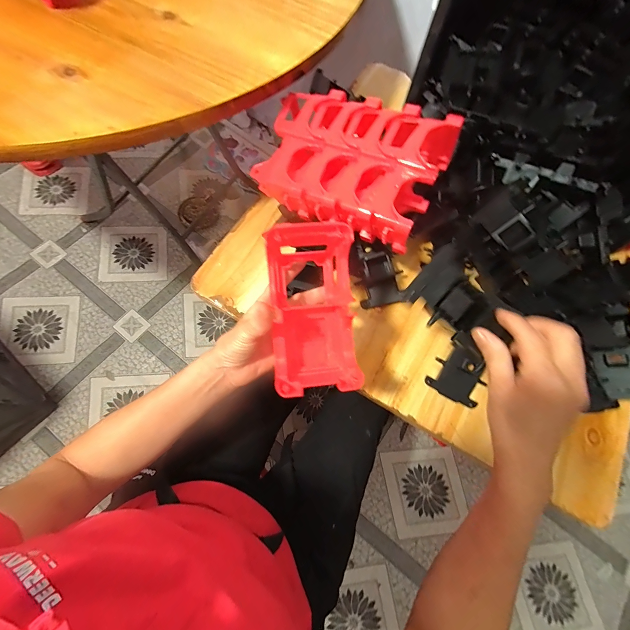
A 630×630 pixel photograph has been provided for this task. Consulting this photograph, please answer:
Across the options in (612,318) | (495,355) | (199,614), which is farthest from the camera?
(612,318)

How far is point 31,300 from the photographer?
0.95 m

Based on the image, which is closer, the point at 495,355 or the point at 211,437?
the point at 495,355

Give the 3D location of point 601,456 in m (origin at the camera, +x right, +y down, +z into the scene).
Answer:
(0.381, 0.189, 0.403)

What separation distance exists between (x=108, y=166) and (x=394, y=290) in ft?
2.59

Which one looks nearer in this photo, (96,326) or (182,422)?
(182,422)

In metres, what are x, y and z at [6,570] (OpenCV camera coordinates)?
(-0.171, 0.141, 0.165)

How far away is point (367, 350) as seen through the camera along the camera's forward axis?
1.427 feet

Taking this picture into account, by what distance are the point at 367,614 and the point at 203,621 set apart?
2.646 feet

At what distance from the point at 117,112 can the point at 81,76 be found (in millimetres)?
66

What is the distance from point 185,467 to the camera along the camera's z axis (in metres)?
0.46

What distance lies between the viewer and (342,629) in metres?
0.75

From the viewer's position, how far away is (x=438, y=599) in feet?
0.92

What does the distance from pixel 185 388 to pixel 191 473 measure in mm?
209

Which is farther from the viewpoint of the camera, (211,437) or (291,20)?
(211,437)

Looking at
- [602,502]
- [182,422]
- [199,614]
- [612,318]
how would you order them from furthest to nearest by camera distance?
[612,318], [602,502], [182,422], [199,614]

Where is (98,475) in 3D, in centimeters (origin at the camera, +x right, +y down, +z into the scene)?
(-23.2, 17.2, 32.0)

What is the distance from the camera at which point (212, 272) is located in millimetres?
460

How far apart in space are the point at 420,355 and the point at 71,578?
405mm

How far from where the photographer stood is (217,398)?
332mm

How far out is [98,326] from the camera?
0.94 metres

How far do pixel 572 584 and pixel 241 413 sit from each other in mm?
1019

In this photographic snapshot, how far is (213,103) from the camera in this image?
335mm
